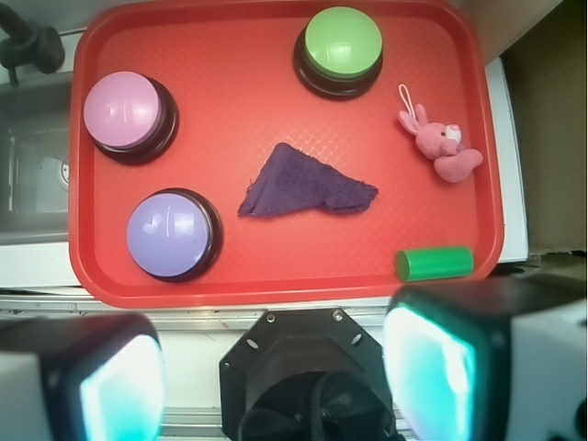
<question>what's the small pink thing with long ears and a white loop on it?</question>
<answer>it's a little plush bunny.</answer>
<question>How far does the camera sit from the spot at <490, 27> (metres)?</question>
<answer>around 0.296 m</answer>
<question>What's the z-distance of the spot at <88, 232> from the camera (metres)?</question>
<answer>around 0.306 m</answer>
<question>Compute the depth of the purple button @ <170, 234> in camera coordinates. (in metres)</question>
<answer>around 0.268 m</answer>
<question>Give me the depth of the spot at <428, 212>. (in metres)</question>
<answer>around 0.315 m</answer>
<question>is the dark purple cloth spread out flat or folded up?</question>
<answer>it's folded up into a rough triangle shape.</answer>
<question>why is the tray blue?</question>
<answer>it's not blue, it's red.</answer>
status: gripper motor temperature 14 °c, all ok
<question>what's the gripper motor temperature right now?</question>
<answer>the gripper motor is at 14 °c.</answer>
